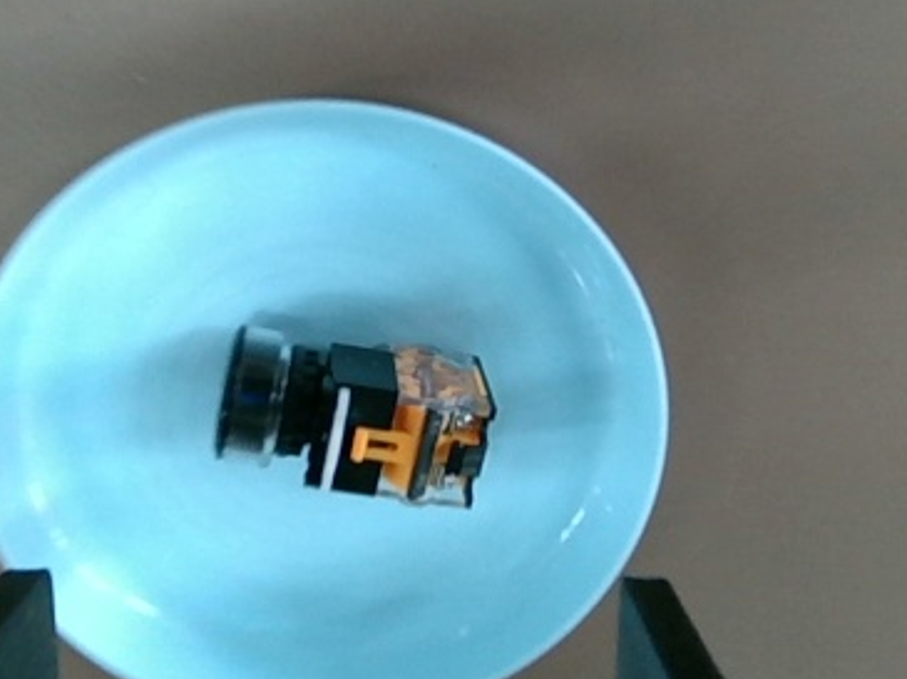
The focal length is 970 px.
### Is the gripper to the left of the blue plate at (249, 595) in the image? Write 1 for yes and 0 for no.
0

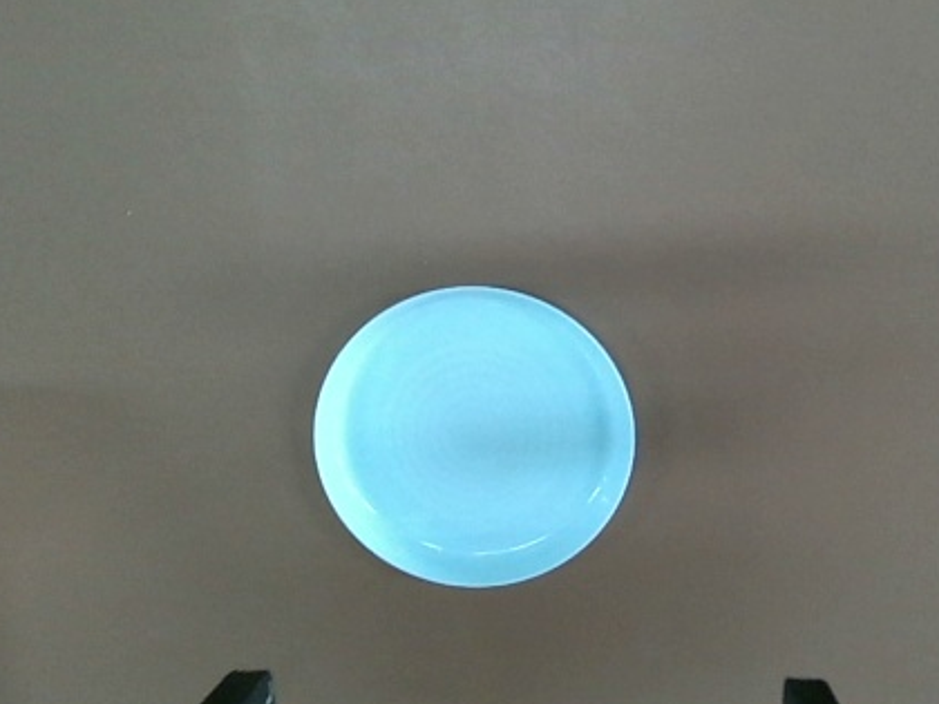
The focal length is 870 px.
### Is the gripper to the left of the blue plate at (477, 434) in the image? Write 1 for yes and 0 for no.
0

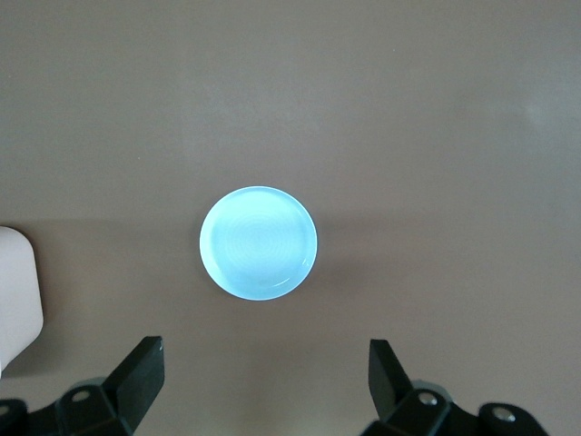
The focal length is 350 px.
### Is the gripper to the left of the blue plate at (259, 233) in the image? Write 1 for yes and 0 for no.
0

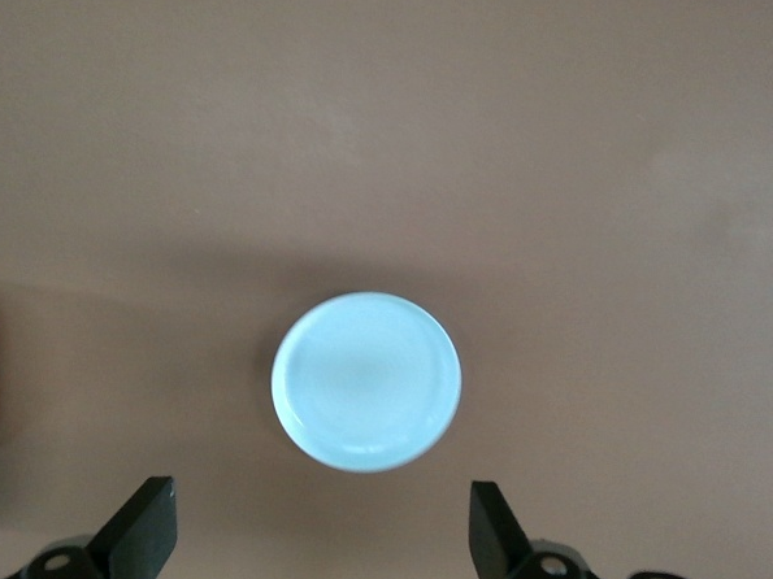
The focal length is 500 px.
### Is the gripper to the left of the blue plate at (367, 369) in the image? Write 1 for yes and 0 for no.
1

